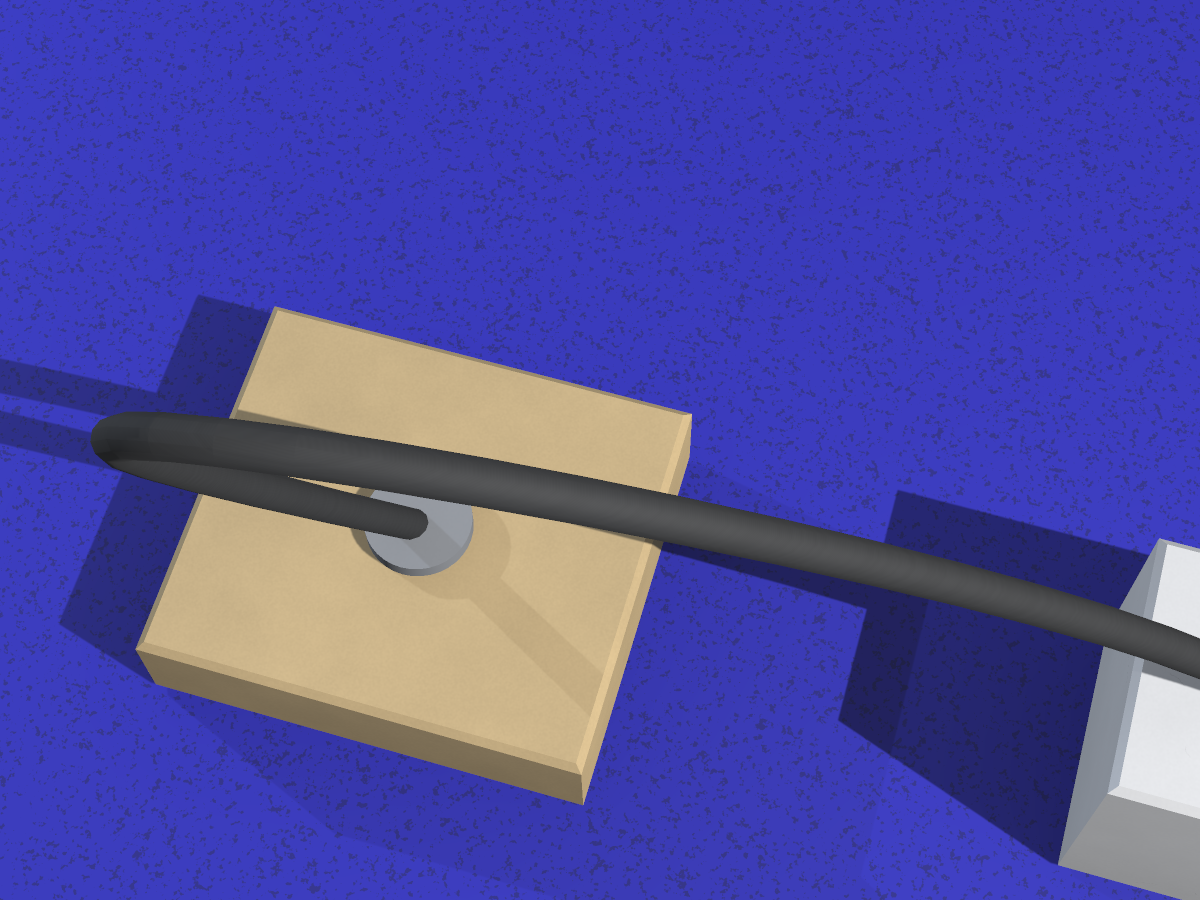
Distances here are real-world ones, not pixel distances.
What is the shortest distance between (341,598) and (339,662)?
0.018 meters

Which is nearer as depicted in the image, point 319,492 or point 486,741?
point 319,492

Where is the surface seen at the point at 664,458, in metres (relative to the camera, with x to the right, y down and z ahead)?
(0.018, 0.002, 0.605)

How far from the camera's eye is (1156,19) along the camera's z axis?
27.71 inches

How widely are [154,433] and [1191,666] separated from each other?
0.790ft

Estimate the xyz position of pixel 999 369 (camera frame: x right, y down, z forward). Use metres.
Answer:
(0.118, -0.024, 0.651)

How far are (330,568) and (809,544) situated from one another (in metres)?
0.213

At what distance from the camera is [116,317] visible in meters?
0.662

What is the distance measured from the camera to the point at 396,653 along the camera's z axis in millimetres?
581

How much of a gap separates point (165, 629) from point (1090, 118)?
0.324 meters

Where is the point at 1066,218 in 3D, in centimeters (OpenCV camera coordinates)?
(14.2, -7.1, 67.3)

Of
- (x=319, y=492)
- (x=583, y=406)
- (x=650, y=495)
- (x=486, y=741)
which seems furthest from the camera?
(x=583, y=406)

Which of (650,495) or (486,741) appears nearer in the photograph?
(650,495)

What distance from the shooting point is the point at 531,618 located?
1.920ft

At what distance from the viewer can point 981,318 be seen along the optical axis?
0.658 m

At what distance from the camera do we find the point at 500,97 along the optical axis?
694mm

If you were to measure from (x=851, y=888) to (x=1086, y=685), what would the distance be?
0.088 metres

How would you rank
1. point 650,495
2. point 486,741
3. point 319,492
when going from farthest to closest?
point 486,741 → point 319,492 → point 650,495

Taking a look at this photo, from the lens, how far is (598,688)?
0.577 metres

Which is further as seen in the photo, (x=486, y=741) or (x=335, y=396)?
(x=335, y=396)

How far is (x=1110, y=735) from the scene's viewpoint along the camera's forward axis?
54.8 cm

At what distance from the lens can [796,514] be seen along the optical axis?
63.2 cm

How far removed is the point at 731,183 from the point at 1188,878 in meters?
0.249
